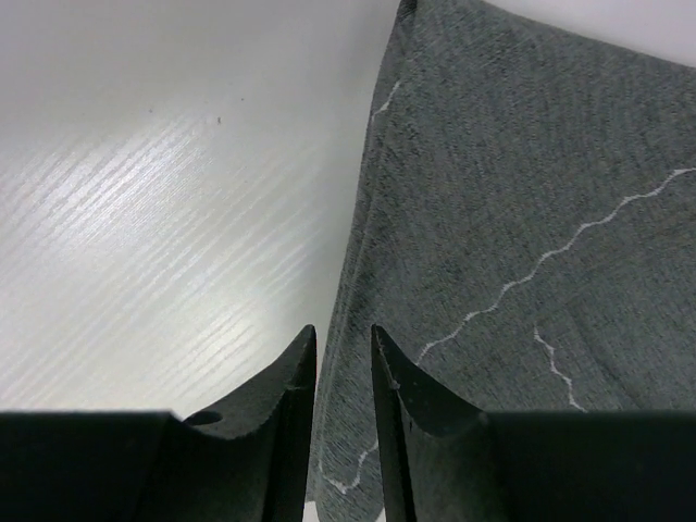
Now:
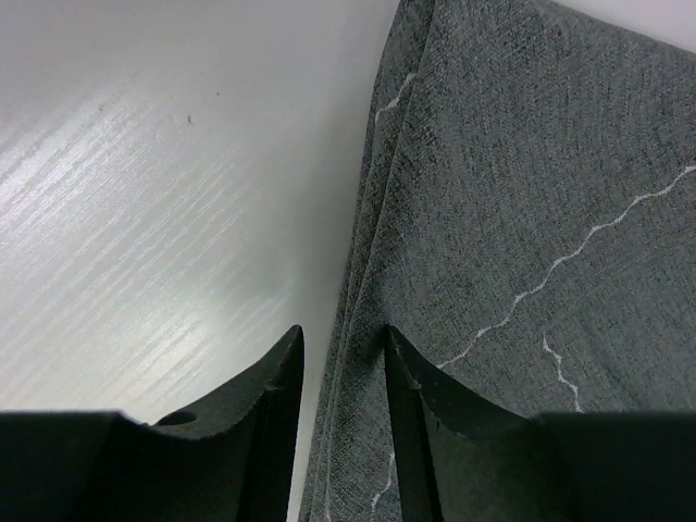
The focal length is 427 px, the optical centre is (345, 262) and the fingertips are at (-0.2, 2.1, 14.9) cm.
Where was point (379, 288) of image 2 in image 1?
[371, 263]
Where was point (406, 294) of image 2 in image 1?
[401, 275]
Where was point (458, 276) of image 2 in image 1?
[448, 262]
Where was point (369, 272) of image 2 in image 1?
[362, 250]
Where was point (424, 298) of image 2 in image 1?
[417, 281]
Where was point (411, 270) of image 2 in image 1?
[403, 252]
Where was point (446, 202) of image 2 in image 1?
[433, 192]
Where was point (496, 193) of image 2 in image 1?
[482, 188]
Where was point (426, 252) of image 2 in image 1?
[417, 237]
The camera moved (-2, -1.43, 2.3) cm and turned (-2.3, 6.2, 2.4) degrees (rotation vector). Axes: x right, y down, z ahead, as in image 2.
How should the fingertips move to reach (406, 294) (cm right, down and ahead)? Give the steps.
Same point in image 1: (401, 275)
Lens distortion: small
Corrected for the turn = (401, 275) rotated by (2.3, -6.2, -2.4) degrees = (355, 256)
Disparity in x = 355 - 406 = -51 px
Pixels from centre = 355 - 345 = 10 px
Depth = (focal length × move right - pixels from centre × move ahead) / disparity = (427 × (-2) - 10 × 2.3) / (-51) = (-854 - 23) / (-51) = -877 / (-51) = 17.2 cm
Right of the camera = (x - centre x) × depth / focal length = (406 - 345) × 17.2 / 427 = 2.5 cm
Down from the camera = (y - centre y) × depth / focal length = (294 - 262) × 17.2 / 427 = 1.3 cm
From the fingertips = (right, down, depth) - fingertips = (2.5, 1.3, 17.2) - (-0.2, 2.1, 14.9) = (2.7, -0.8, 2.3) cm
If I closed now, would that point be between the fingertips? no
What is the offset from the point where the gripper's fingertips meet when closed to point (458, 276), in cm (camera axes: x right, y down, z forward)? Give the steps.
Same point in image 1: (448, 262)
Lens distortion: small
Corrected for the turn = (448, 262) rotated by (2.3, -6.2, -2.4) degrees = (400, 242)
Disparity in x = 400 - 458 = -58 px
Pixels from centre = 400 - 345 = 55 px
Depth = (focal length × move right - pixels from centre × move ahead) / disparity = (427 × (-2) - 55 × 2.3) / (-58) = (-854 - 126.5) / (-58) = -980.5 / (-58) = 16.9 cm
Right of the camera = (x - centre x) × depth / focal length = (458 - 345) × 16.9 / 427 = 4.5 cm
Down from the camera = (y - centre y) × depth / focal length = (276 - 262) × 16.9 / 427 = 0.6 cm
From the fingertips = (right, down, depth) - fingertips = (4.5, 0.6, 16.9) - (-0.2, 2.1, 14.9) = (4.7, -1.5, 2.0) cm
If I closed now, would that point be between the fingertips? no
